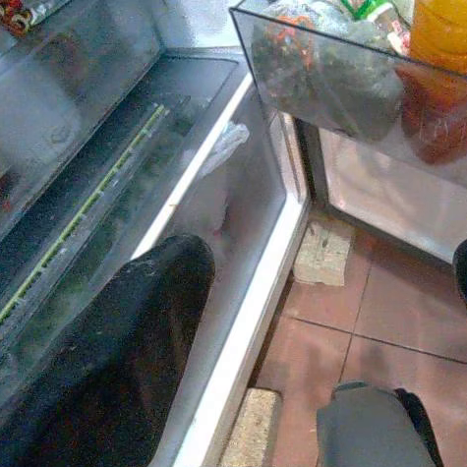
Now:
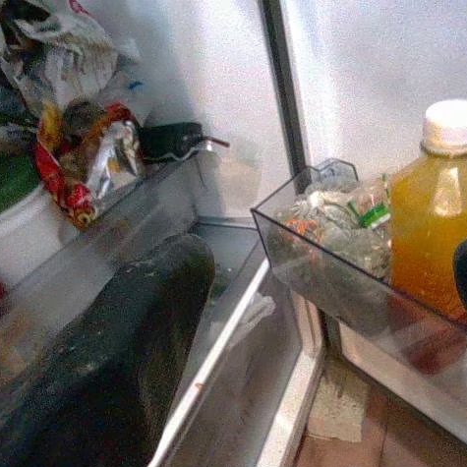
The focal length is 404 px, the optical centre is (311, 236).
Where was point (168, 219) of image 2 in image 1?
[126, 39]
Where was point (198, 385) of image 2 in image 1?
[172, 205]
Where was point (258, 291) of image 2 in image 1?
[232, 120]
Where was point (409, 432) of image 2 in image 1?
[390, 275]
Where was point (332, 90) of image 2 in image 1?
out of view
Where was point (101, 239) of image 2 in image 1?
[44, 50]
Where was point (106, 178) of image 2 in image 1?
out of view
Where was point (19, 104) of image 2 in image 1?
out of view
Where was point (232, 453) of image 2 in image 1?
[218, 286]
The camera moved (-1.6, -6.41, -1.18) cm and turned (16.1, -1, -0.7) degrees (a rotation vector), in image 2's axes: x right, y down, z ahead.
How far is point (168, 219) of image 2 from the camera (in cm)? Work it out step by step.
In image 1: (126, 39)
Lens distortion: small
Corrected for the turn = (126, 39) rotated by (-16.1, 1, 0.7) degrees = (152, 164)
Parallax in y = 164 - 219 = -55 px
Pixels from centre = 164 - 236 = -72 px
Depth = (focal length * move down - pixels from centre * move ahead) / parallax = (404 * (-6.41) - (-72) * (-1.18)) / (-55) = (-2589.64 - 84.96) / (-55) = -2674.6 / (-55) = 48.6 cm
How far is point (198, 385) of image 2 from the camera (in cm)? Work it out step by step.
In image 1: (172, 205)
Lens distortion: small
Corrected for the turn = (172, 205) rotated by (-16.1, 1, 0.7) degrees = (177, 318)
Parallax in y = 318 - 385 = -67 px
Pixels from centre = 318 - 236 = 82 px
Depth = (focal length * move down - pixels from centre * move ahead) / parallax = (404 * (-6.41) - 82 * (-1.18)) / (-67) = (-2589.64 - (-96.76)) / (-67) = -2492.88 / (-67) = 37.2 cm
